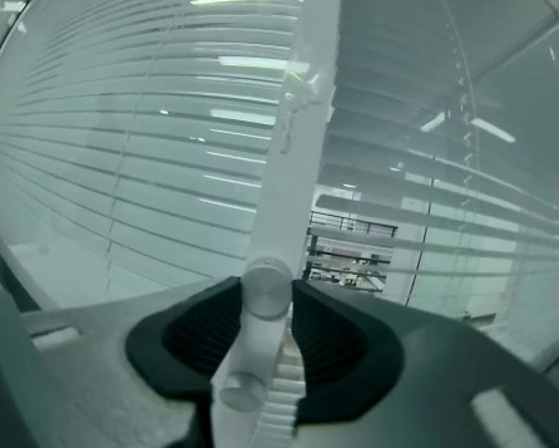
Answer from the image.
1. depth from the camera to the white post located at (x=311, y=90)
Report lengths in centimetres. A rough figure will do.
Around 10 cm
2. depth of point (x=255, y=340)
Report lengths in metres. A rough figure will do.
Around 0.12 m
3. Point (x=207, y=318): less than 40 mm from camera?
No
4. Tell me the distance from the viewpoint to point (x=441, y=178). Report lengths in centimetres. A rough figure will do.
Around 14 cm
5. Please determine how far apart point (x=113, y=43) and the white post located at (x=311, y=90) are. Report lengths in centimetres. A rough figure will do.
Around 27 cm
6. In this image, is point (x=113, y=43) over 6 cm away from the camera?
Yes
